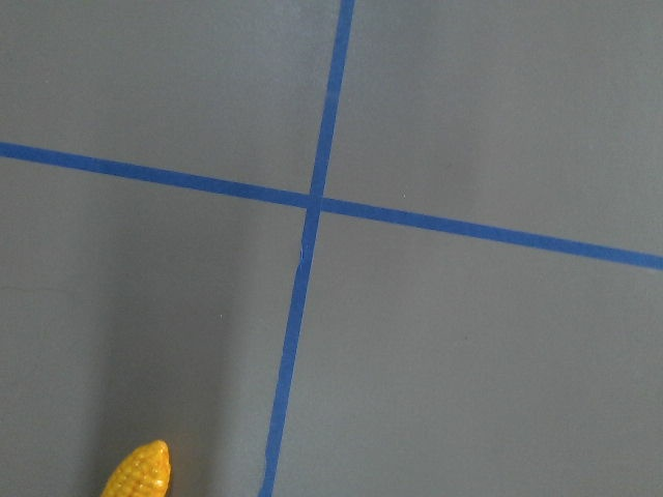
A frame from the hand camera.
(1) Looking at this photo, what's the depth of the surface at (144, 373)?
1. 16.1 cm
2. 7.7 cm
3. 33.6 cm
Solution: 3
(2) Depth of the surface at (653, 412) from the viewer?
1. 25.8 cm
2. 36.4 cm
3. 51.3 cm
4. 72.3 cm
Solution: 2
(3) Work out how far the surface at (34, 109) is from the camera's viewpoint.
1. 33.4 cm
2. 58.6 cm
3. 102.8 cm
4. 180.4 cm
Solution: 1
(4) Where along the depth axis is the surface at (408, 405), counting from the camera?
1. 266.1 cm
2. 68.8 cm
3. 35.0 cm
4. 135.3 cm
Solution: 3
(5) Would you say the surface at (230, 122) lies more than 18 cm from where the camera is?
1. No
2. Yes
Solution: 2
